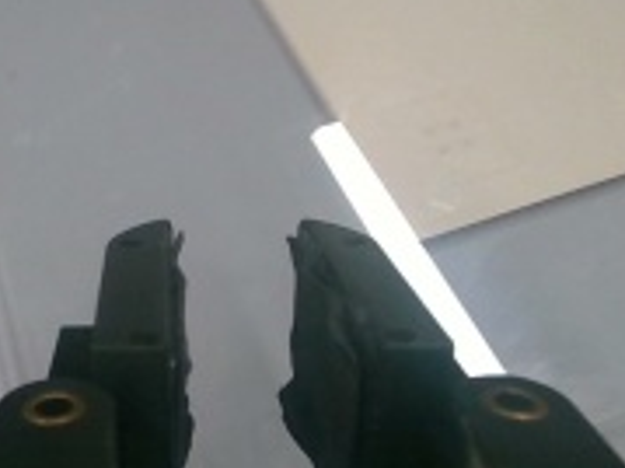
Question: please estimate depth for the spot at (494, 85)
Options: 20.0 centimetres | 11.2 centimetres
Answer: 20.0 centimetres

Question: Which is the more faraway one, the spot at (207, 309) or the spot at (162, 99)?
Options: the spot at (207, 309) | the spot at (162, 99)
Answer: the spot at (162, 99)

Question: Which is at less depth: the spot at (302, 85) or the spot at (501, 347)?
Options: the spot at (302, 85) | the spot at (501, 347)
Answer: the spot at (501, 347)

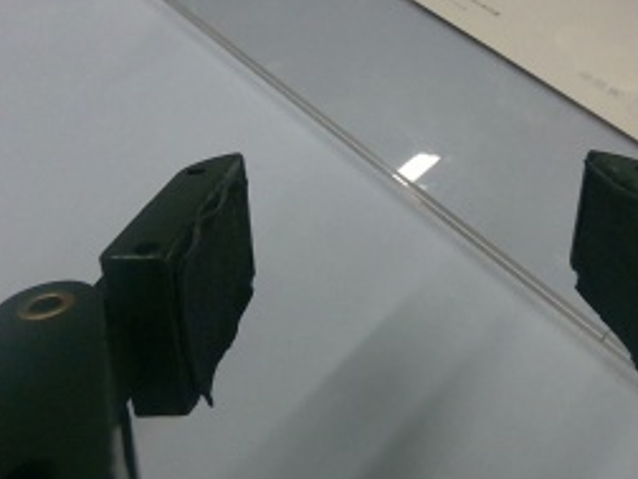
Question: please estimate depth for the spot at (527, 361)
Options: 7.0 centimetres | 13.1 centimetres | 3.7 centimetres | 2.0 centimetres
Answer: 13.1 centimetres

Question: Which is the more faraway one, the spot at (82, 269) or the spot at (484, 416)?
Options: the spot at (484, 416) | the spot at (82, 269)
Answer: the spot at (82, 269)

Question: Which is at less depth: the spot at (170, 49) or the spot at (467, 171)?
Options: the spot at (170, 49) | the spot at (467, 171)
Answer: the spot at (467, 171)

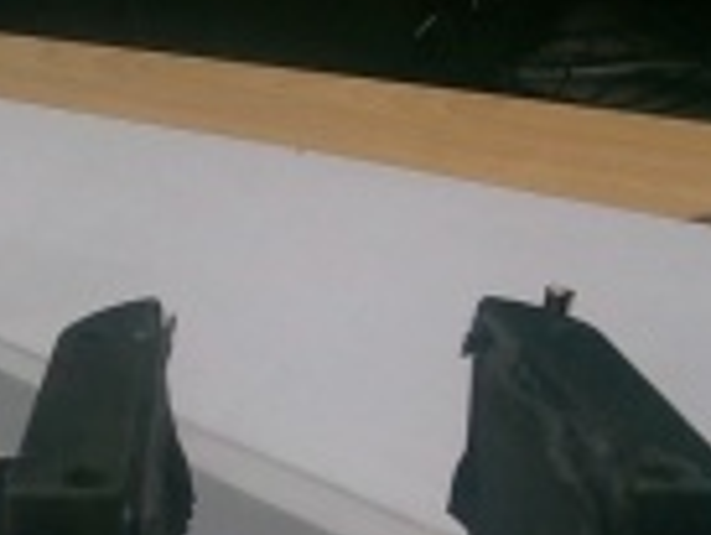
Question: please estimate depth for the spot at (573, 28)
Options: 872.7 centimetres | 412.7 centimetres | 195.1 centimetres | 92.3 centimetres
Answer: 195.1 centimetres

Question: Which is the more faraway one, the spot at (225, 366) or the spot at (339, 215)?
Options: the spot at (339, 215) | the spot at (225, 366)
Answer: the spot at (339, 215)

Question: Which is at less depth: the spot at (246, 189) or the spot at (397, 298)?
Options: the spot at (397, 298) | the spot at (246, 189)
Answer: the spot at (397, 298)

